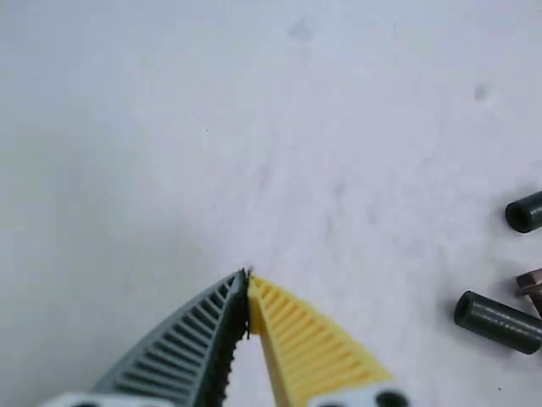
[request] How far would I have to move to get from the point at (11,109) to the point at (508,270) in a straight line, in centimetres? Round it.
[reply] Straight line: 31cm.
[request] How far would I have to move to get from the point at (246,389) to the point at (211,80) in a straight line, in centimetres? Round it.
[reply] Straight line: 19cm.
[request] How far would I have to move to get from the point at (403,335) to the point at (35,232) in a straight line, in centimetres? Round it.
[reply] Straight line: 20cm.
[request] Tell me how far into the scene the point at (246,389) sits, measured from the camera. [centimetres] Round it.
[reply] I'd say 18cm.
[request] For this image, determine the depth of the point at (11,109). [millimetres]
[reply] 245mm, roughly.
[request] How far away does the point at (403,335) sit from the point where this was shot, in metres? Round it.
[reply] About 0.19m.
